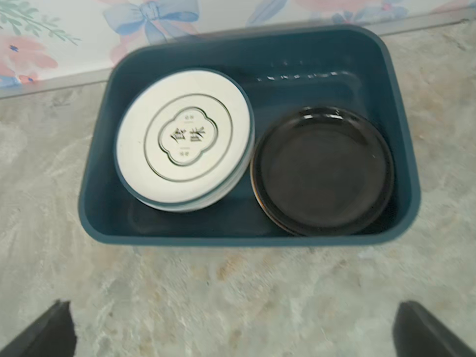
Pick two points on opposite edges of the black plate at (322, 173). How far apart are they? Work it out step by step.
Actual size ≈ 15.4 cm
Edge pixels: (250, 171), (394, 171)
Size in pixels = 394 - 250 = 144 px
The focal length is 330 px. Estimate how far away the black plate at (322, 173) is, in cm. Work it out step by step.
Depth = focal length * actual size / size in pixels = 330 * 15.4 / 144 = 35.3 cm
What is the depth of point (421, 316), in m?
0.08
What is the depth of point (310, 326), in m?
0.34
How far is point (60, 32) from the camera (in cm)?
51.2
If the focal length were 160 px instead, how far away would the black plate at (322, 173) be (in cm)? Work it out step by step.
Depth = focal length * actual size / size in pixels = 160 * 15.4 / 144 = 17.1 cm
